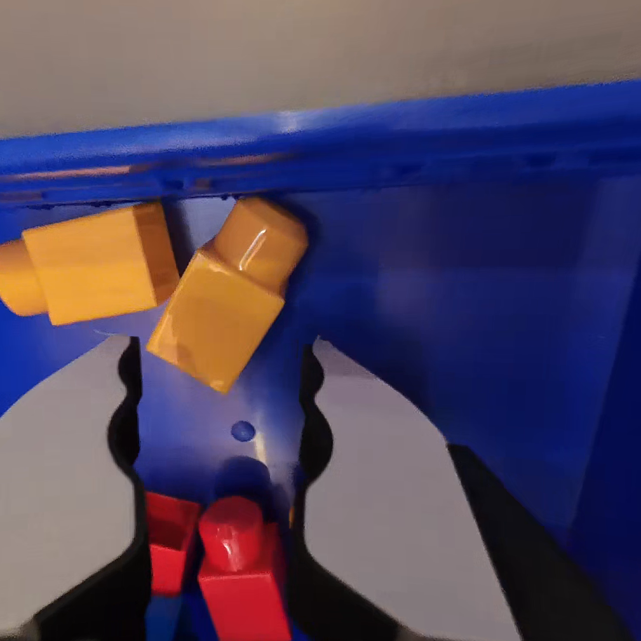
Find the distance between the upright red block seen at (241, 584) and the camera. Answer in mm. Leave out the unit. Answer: 187
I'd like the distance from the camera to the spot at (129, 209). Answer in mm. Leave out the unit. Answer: 147
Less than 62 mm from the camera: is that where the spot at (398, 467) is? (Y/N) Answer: N.
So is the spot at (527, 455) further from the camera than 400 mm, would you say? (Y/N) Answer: N.
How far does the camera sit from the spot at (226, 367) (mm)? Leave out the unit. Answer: 163
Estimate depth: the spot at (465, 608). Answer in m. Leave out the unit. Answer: 0.066
